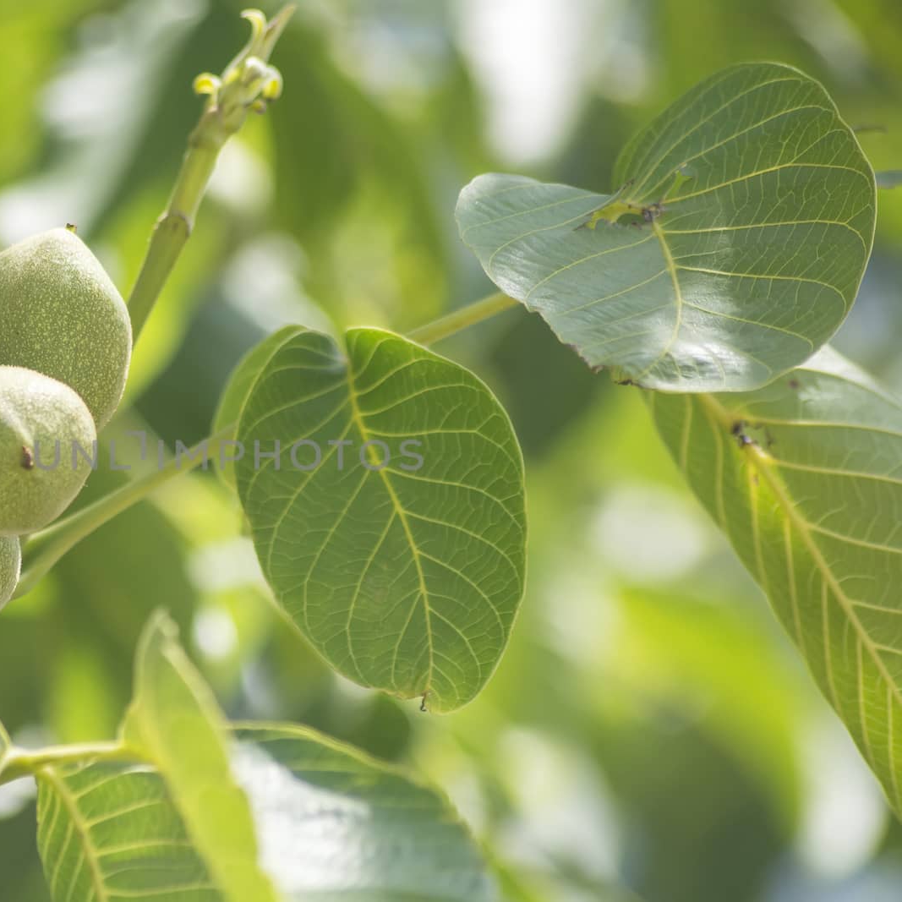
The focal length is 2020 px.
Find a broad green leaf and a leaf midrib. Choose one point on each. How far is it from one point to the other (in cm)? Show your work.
Broad green leaf: at (696, 237), depth ≈ 39.1 cm
Leaf midrib: at (406, 533), depth ≈ 41.0 cm
Gap in the image plane ≈ 8.0 cm
Depth gap = 41.0 − 39.1 = 1.9 cm
Straight-line distance = √(gap in the image plane² + depth gap²) = √(8.0² + 1.9²) = 8.2 cm
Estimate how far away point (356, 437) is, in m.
0.417
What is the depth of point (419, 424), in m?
0.407
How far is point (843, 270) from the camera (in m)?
0.377
